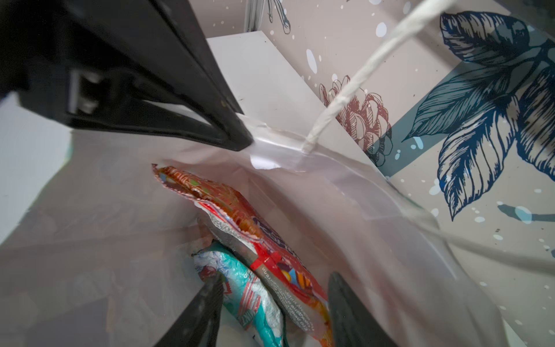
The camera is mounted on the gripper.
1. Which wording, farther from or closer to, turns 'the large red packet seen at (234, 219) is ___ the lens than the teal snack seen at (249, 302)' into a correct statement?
closer to
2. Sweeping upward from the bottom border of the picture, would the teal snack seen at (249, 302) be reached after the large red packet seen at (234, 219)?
no
